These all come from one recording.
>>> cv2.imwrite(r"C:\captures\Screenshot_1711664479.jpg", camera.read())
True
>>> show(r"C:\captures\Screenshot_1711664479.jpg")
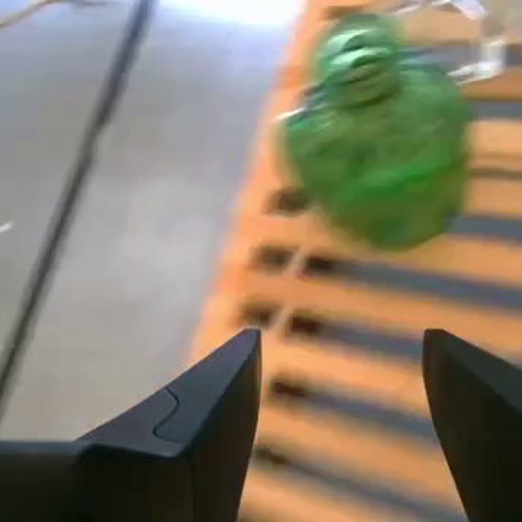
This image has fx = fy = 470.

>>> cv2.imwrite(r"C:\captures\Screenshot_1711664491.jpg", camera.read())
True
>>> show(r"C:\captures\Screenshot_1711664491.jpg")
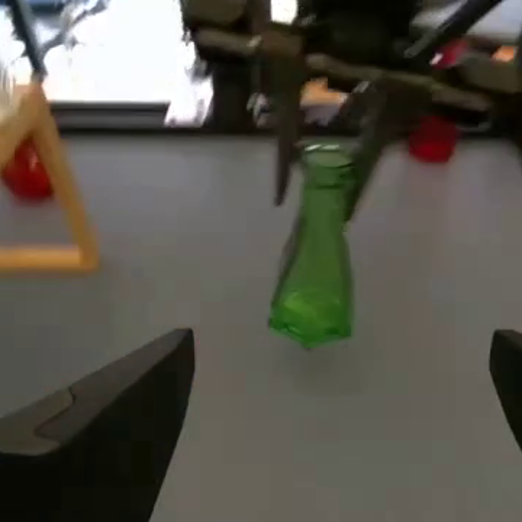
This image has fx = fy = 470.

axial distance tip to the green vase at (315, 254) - 166 mm.
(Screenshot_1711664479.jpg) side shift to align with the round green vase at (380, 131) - Right 16 mm.
